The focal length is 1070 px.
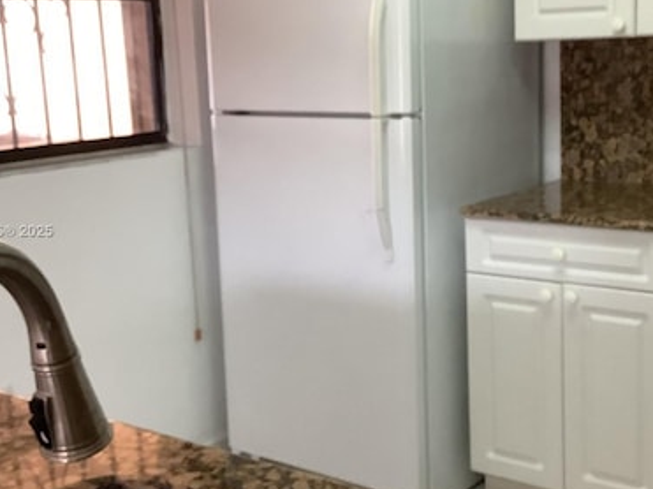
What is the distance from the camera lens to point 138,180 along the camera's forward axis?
131 inches

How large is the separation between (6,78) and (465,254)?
1.40 meters

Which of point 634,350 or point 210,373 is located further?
point 210,373

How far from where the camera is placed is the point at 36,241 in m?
3.07

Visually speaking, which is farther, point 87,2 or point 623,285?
point 87,2

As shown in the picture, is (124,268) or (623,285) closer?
(623,285)

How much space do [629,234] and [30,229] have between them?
1.64 m

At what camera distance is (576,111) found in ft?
11.1

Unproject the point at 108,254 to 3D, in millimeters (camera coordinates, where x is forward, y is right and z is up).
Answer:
(3266, -652, -29)

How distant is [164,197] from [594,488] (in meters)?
1.56

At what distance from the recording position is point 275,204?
3250 millimetres

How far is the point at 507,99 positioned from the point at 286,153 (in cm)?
70

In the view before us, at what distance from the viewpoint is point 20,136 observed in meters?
3.14

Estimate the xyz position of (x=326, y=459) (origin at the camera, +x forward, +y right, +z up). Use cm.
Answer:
(332, 0, -66)

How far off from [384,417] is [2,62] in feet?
4.87

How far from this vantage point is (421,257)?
9.86 feet

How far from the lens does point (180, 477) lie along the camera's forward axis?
4.25 ft

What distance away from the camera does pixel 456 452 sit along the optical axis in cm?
324

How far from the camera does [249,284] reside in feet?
11.1

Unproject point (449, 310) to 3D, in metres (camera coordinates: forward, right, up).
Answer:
(3.14, 0.36, -0.19)

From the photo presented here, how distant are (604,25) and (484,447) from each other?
126 cm
